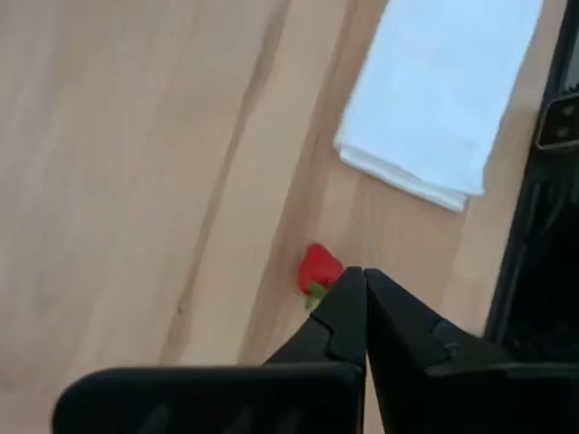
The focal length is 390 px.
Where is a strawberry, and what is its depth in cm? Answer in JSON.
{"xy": [319, 268], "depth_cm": 24.8}
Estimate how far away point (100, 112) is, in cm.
23.5
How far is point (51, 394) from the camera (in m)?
0.23
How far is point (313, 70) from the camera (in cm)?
27.4
